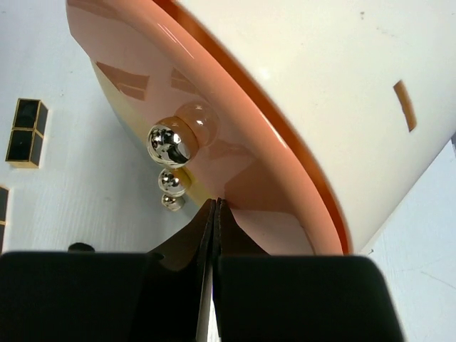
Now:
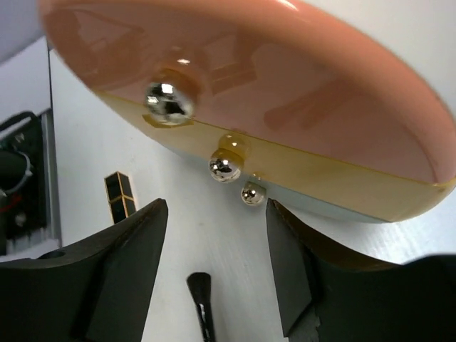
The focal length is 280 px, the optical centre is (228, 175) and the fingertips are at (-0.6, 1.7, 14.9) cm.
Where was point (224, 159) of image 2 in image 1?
[176, 177]
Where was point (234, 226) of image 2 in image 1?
[139, 215]
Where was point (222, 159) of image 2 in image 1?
[175, 176]
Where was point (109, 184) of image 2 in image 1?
[23, 108]
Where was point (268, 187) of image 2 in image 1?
[187, 201]
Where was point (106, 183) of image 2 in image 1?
[19, 104]
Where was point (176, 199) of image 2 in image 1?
[92, 160]
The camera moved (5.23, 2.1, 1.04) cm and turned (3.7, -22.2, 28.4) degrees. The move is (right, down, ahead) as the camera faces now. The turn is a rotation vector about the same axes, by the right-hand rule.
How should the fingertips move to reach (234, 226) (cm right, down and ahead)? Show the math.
Same point in image 1: (139, 215)
Lens distortion: small
Without the rotation = (139, 215) rotated by (-3.7, 22.2, -28.4) degrees = (279, 242)
Disparity in x = 279 − 234 = 45 px
Pixels from centre = 279 − 228 = 51 px
Depth = (focal length × move right − pixels from centre × move ahead) ÷ disparity = (280 × 5.23 − 51 × 1.04) ÷ 45 = (1464.4 − 53.04) ÷ 45 = 1411.36 ÷ 45 = 31.4 cm
Right of the camera = (x − centre x) × depth ÷ focal length = (234 − 228) × 31.4 ÷ 280 = 0.7 cm
Down from the camera = (y − centre y) × depth ÷ focal length = (226 − 175) × 31.4 ÷ 280 = 5.7 cm
Offset = (right, down, depth) − fingertips = (0.7, 5.7, 31.4) − (-0.6, 1.7, 14.9) = (1.3, 4.0, 16.5) cm
Is that point where the fingertips would close? no
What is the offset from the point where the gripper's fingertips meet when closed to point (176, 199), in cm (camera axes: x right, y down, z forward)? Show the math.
Same point in image 1: (92, 160)
Lens distortion: small
Without the rotation = (92, 160) rotated by (-3.7, 22.2, -28.4) degrees = (218, 213)
Disparity in x = 218 − 176 = 42 px
Pixels from centre = 218 − 228 = -10 px
Depth = (focal length × move right − pixels from centre × move ahead) ÷ disparity = (280 × 5.23 − (-10) × 1.04) ÷ 42 = (1464.4 − (-10.4)) ÷ 42 = 1474.8 ÷ 42 = 35.1 cm
Right of the camera = (x − centre x) × depth ÷ focal length = (176 − 228) × 35.1 ÷ 280 = -6.5 cm
Down from the camera = (y − centre y) × depth ÷ focal length = (199 − 175) × 35.1 ÷ 280 = 3.0 cm
Offset = (right, down, depth) − fingertips = (-6.5, 3.0, 35.1) − (-0.6, 1.7, 14.9) = (-5.9, 1.3, 20.2) cm
Is that point where the fingertips would close? no
